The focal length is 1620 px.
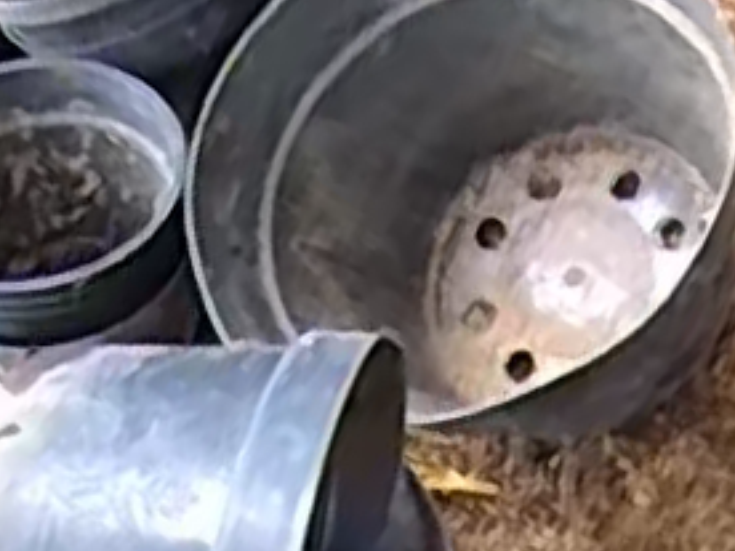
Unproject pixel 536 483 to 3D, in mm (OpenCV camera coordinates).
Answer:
(78, 96, 744)

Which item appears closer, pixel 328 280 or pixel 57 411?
pixel 57 411

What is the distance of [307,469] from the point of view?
0.435 meters

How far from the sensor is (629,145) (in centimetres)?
77.0

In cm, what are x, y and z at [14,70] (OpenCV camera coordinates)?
(-15.5, -9.0, 74.2)

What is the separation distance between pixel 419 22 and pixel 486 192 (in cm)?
11.4

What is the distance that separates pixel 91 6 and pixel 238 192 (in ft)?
0.389

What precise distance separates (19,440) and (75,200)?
0.324 meters

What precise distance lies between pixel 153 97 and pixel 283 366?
0.306m

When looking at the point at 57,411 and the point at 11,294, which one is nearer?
the point at 57,411

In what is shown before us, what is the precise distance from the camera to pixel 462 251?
2.601 ft

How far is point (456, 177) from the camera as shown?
785 millimetres

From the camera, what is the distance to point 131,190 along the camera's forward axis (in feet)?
2.485

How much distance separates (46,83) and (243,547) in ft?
1.212

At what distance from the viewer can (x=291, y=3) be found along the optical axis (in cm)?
69.0

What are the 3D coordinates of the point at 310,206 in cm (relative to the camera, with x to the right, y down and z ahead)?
(-2.5, -3.1, 73.0)

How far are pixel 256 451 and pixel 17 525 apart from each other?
7.4cm

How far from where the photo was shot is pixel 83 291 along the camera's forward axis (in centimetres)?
67.2

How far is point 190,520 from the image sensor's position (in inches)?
17.46

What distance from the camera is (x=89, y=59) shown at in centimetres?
74.4
